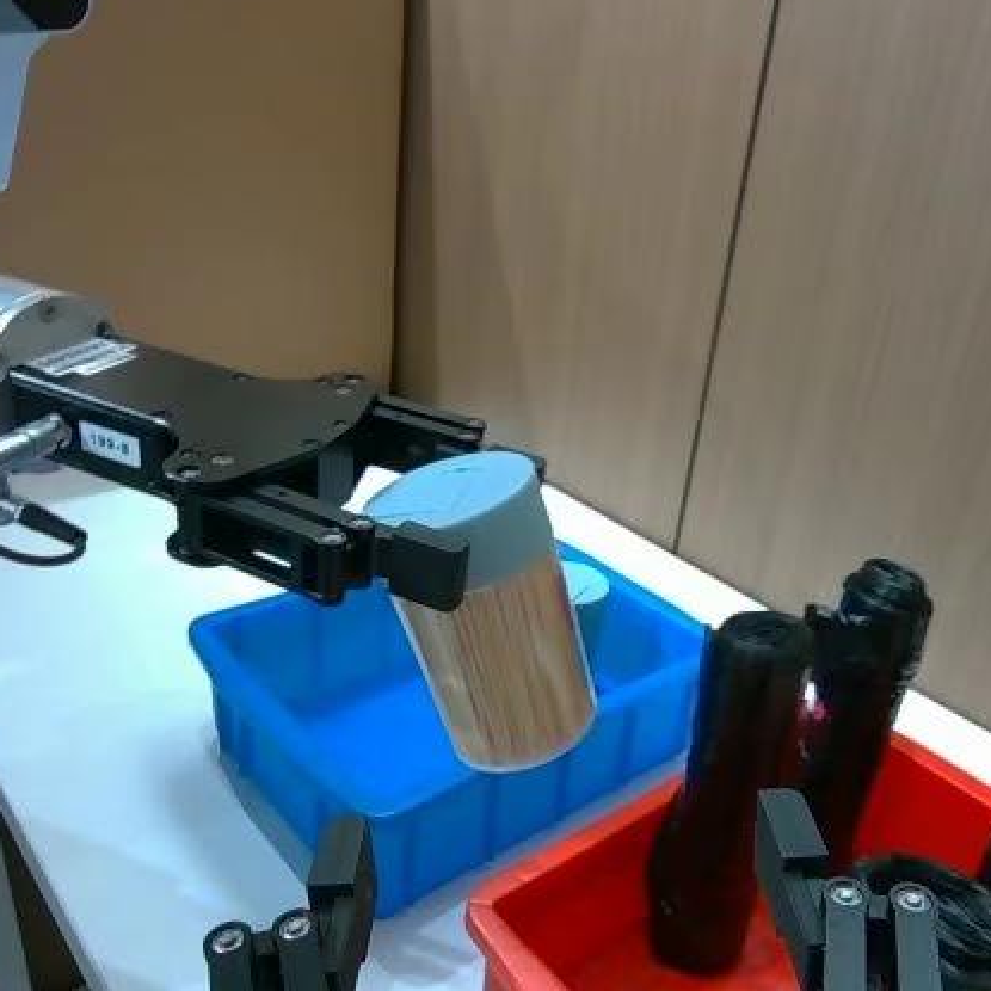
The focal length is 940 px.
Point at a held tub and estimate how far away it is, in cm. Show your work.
Location: (495, 605)
Edge pixels: (443, 462), (537, 765)
Size in pixels = √((537 − 443)² + (765 − 462)²) = 317 px
Physical size ≈ 9.1 cm
Depth = focal length × physical size / size in pixels = 940 × 9.1 / 317 = 27.0 cm
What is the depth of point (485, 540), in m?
0.242
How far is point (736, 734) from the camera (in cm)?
35.4
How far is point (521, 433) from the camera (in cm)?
88.6
